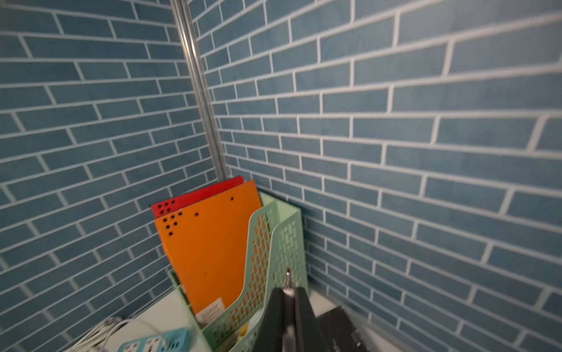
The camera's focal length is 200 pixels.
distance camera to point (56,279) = 48.7 cm
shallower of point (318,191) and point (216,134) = Point (318,191)
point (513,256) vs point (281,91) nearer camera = Point (513,256)
